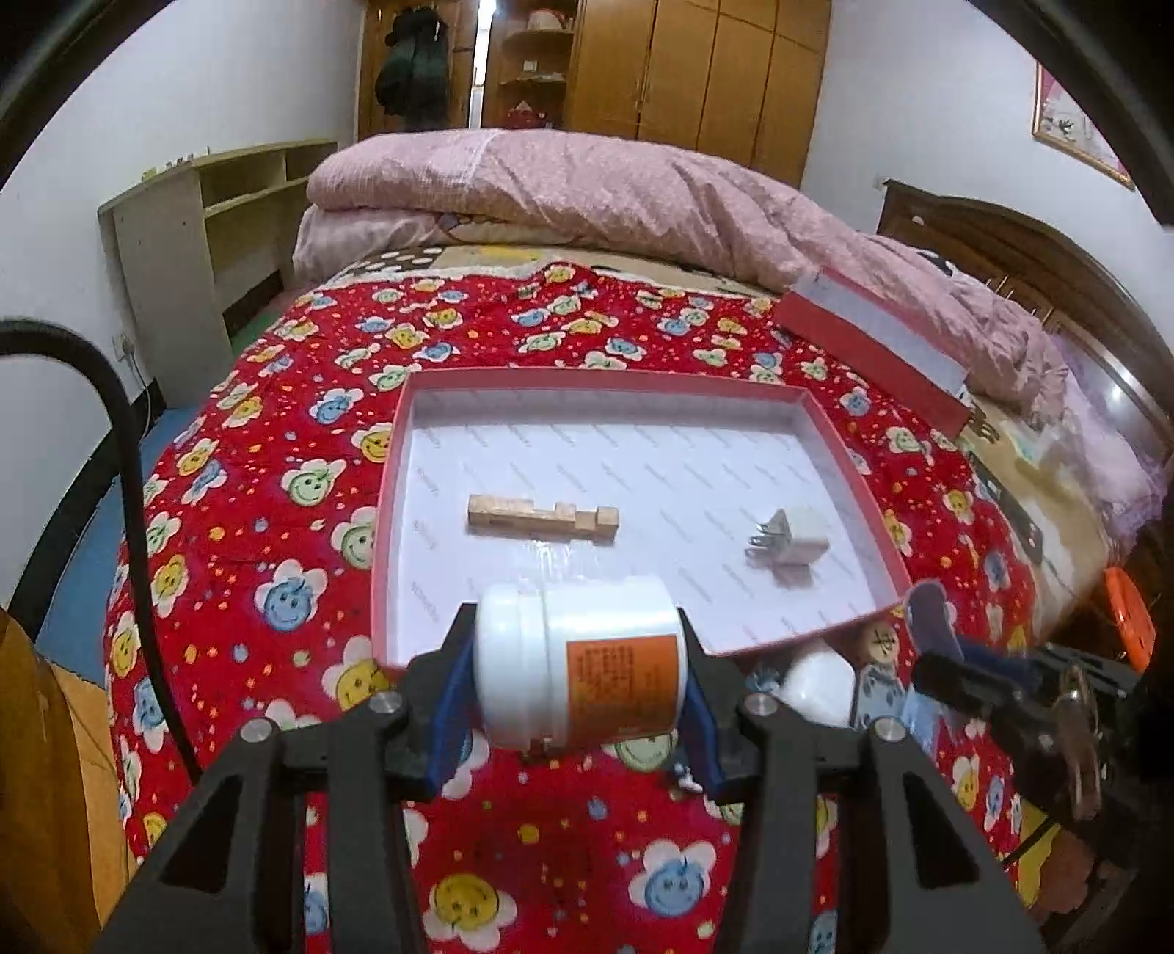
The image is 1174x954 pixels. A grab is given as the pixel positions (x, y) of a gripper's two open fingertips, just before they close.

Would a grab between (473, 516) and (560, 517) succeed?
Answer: No

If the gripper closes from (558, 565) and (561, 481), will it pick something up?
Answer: Yes

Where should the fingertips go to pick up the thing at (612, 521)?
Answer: [[541, 547], [545, 492]]

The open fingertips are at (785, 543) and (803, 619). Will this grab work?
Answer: No

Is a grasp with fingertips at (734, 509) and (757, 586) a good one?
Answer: No

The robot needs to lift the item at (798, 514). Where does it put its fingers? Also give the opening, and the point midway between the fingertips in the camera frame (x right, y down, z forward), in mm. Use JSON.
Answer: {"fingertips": [[773, 506], [795, 586]], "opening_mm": 54, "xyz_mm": [125, 25, 238]}

